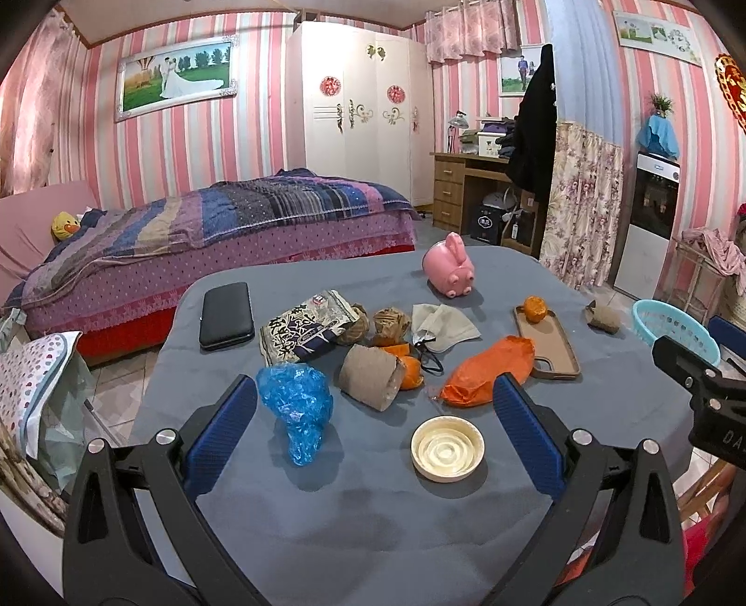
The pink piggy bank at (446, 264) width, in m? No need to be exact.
0.07m
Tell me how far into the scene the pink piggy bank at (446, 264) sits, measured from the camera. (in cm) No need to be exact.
43cm
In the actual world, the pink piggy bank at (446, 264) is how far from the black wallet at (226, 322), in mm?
336mm
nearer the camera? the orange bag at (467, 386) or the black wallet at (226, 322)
The orange bag
